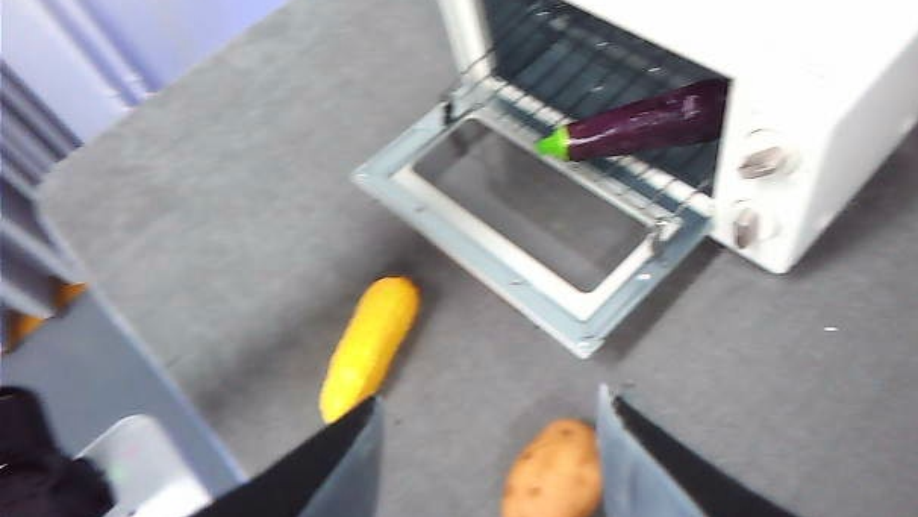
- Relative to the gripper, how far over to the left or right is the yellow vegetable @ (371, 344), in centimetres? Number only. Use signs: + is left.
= +10.0
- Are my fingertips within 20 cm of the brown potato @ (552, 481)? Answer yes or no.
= No
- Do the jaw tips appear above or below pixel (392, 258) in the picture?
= Below
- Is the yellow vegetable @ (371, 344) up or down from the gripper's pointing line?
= down
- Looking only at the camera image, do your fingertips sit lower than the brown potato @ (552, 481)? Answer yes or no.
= No
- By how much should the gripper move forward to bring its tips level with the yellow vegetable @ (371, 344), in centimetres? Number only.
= 38.1
